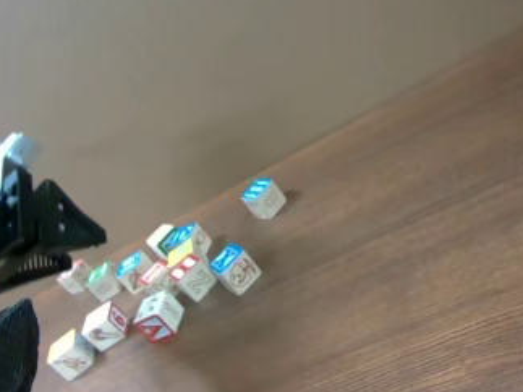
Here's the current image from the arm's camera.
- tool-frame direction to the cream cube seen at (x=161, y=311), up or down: Down.
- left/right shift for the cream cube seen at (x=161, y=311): 11.8 centimetres left.
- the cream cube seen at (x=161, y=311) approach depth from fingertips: 29.0 centimetres.
